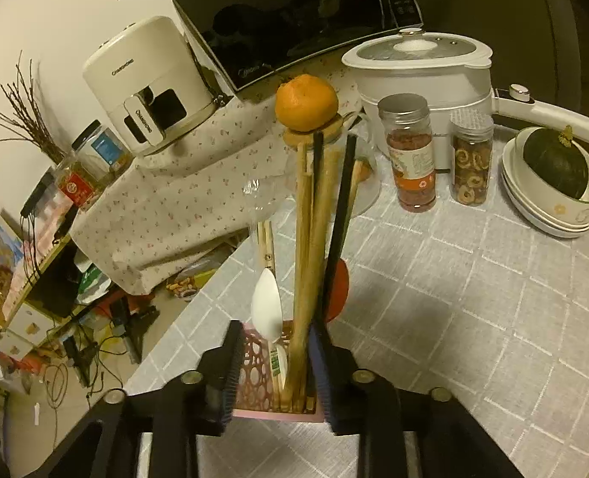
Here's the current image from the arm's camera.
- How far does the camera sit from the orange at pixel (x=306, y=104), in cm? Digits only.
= 27.4
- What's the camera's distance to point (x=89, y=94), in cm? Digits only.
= 52.4
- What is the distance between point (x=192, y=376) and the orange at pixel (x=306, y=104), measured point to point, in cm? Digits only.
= 28.8
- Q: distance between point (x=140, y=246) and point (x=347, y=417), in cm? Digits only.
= 68.6
